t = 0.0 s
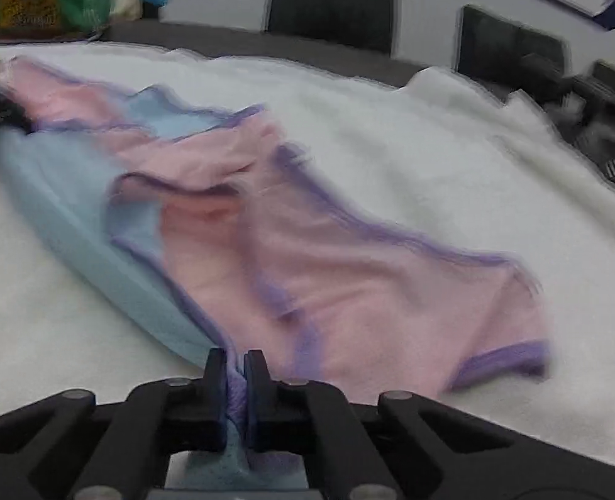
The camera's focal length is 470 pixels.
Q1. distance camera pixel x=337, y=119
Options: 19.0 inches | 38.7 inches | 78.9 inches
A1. 19.0 inches

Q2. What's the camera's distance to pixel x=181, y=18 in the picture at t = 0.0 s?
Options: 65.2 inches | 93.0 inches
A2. 93.0 inches

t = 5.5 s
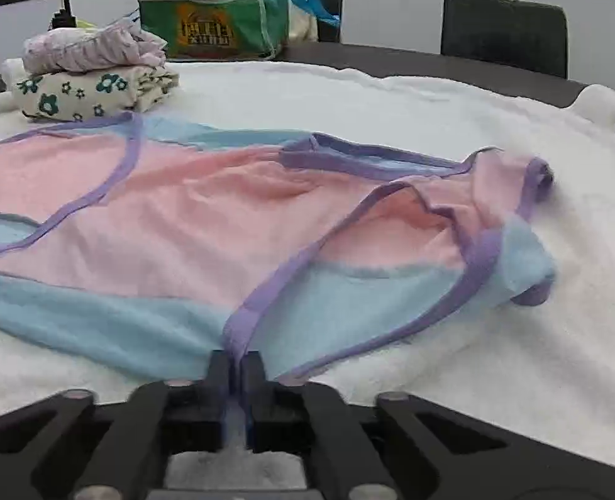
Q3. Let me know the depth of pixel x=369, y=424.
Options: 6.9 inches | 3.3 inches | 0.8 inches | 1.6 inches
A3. 3.3 inches

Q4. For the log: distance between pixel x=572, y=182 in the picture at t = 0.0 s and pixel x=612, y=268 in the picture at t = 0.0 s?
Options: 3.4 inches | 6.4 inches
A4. 6.4 inches

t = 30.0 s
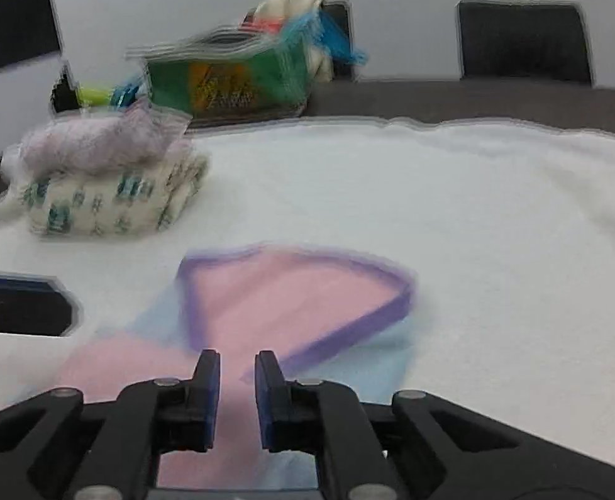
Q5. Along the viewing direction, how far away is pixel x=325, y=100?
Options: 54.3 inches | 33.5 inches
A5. 33.5 inches

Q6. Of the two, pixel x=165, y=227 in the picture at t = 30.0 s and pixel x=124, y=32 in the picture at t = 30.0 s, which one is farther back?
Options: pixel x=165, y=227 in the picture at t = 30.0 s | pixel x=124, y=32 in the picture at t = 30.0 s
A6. pixel x=124, y=32 in the picture at t = 30.0 s

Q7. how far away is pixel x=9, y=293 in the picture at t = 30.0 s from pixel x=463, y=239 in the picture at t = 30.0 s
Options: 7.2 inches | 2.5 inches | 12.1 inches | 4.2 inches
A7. 12.1 inches

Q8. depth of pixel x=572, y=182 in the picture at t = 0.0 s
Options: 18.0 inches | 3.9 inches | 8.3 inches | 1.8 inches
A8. 18.0 inches

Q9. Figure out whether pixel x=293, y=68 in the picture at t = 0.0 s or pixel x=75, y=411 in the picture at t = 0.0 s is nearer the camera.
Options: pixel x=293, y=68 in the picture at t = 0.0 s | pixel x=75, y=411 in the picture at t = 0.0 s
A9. pixel x=75, y=411 in the picture at t = 0.0 s

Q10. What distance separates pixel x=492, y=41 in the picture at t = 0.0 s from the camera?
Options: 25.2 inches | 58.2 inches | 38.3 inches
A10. 58.2 inches

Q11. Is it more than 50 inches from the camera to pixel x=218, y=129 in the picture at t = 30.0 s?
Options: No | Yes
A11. No

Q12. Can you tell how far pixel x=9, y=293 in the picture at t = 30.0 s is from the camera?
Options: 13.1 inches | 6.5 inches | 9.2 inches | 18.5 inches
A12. 6.5 inches

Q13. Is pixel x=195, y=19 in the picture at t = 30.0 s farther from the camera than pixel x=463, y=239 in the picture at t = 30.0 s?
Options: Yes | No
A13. Yes

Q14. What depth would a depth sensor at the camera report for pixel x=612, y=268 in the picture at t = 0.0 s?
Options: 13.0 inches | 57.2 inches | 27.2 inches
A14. 13.0 inches

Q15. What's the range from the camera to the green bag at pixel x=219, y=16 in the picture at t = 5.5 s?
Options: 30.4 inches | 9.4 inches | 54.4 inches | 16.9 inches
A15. 30.4 inches

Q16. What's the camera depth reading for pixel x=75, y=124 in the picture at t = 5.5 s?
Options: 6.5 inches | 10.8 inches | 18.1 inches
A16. 18.1 inches

